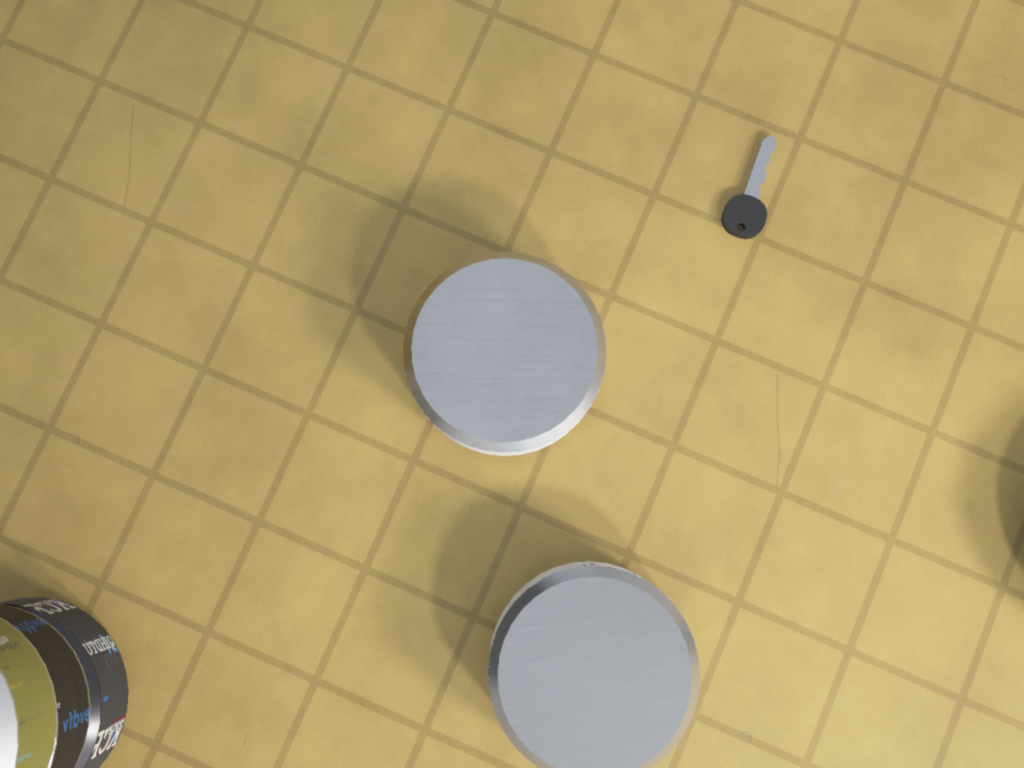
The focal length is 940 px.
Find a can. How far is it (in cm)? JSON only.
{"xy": [593, 669], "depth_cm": 37.2}
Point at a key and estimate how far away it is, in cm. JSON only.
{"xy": [749, 201], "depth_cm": 42.7}
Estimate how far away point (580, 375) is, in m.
0.39
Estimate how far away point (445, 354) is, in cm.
38.7
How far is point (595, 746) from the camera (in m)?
0.37
